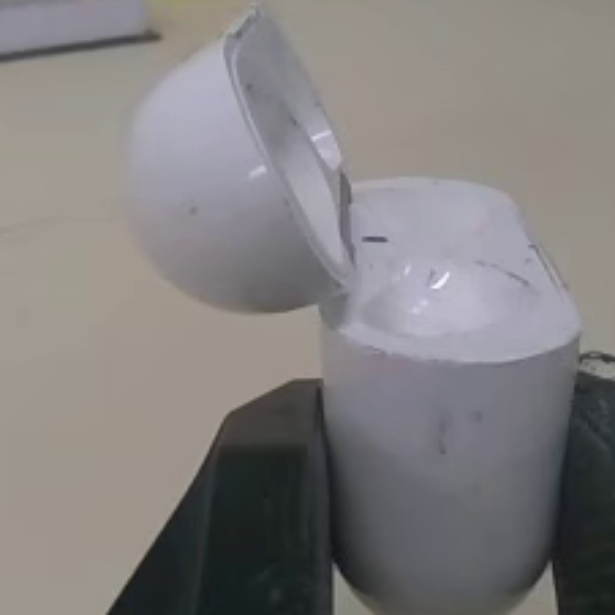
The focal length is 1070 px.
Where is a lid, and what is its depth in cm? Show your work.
Pixel: (238, 189)
Opposite edges: (179, 69), (297, 305)
Size in pixels = sqrt((297 - 179)^2 + (305 - 69)^2) = 264 px
Physical size ≈ 1.9 cm
Distance from the camera = focal length * physical size / size in pixels = 1070 * 1.9 / 264 = 7.7 cm
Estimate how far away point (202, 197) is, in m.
0.074
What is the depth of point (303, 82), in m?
0.089
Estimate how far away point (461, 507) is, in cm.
8.1
